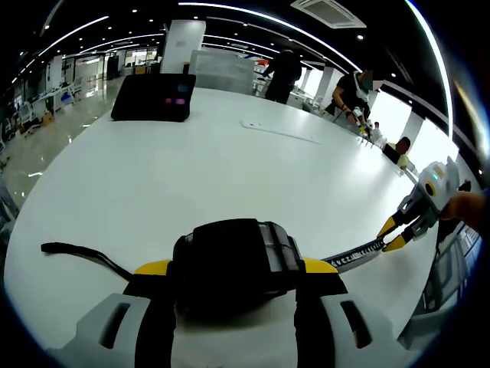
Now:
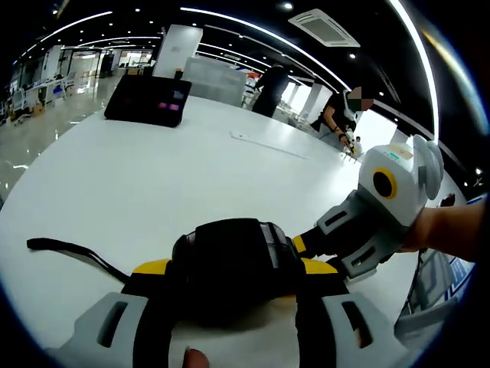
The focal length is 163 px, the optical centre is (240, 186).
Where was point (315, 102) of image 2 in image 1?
[328, 85]
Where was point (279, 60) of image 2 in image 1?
[288, 45]
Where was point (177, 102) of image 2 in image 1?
[182, 96]
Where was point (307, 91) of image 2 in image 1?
[319, 75]
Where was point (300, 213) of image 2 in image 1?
[315, 203]
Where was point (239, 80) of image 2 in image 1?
[248, 68]
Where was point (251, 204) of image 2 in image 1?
[262, 196]
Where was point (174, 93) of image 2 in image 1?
[178, 87]
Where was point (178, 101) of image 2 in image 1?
[184, 95]
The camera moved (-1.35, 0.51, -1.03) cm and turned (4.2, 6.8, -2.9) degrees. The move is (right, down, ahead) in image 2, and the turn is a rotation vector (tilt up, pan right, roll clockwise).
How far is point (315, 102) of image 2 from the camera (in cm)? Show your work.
Same point in image 1: (328, 85)
Lens distortion: too large to triangulate
Depth: about 500.9 cm
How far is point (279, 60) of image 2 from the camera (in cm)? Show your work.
Same point in image 1: (288, 45)
Lens distortion: too large to triangulate
Depth: about 434.5 cm
